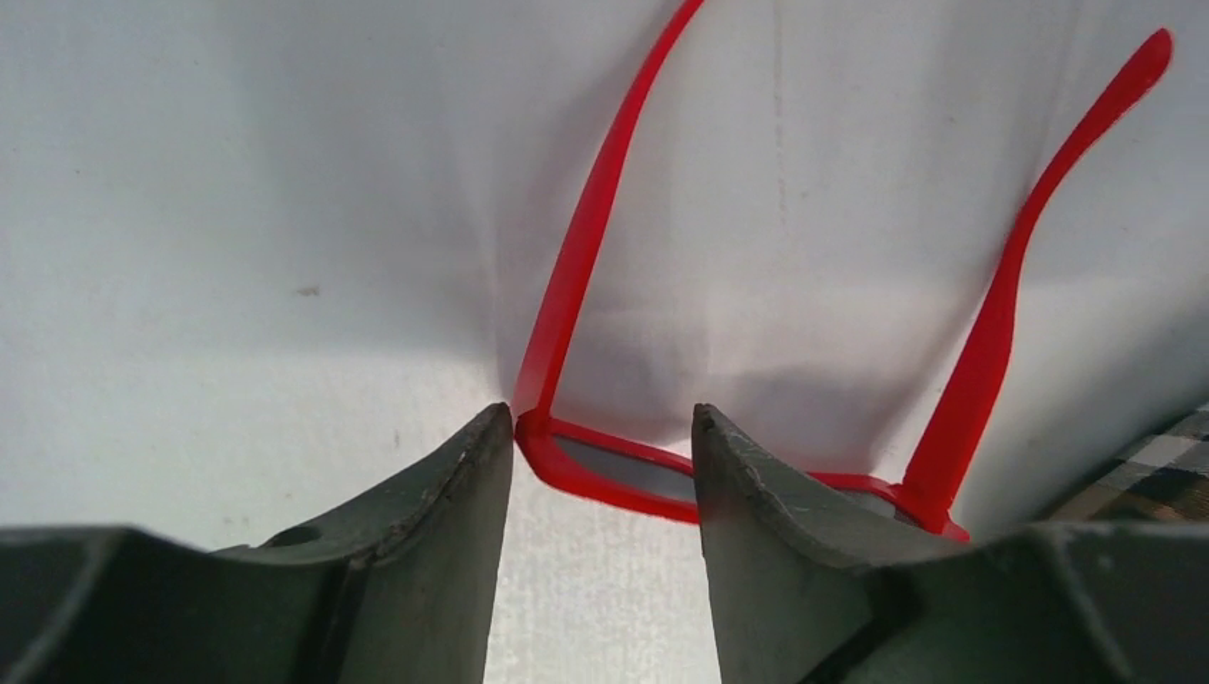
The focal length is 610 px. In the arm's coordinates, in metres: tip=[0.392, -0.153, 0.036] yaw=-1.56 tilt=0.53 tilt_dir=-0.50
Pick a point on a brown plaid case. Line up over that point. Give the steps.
Brown plaid case: at (1152, 488)
Spot straight below the gripper: (577, 374)
Offset right in the image ≈ 0.210 m
Offset up in the image ≈ -0.064 m
Image right, in the arm's axes = (cos(yaw), sin(yaw)) = (cos(-1.56), sin(-1.56)) = (0.011, -1.000)
Image up, in the arm's axes = (-sin(yaw), cos(yaw)) = (1.000, 0.011)
Move = offset right × image right + offset up × image up = 0.210 × (0.011, -1.000) + (-0.064) × (1.000, 0.011) = (-0.062, -0.211) m
Target = tip + move = (0.392, -0.153) + (-0.062, -0.211) = (0.330, -0.364) m
Length of the move = √((-0.062)² + (-0.211)²) = 0.220 m
Lined up before moving (within 0.02 m)? 0.220 ≥ 0.02, so no
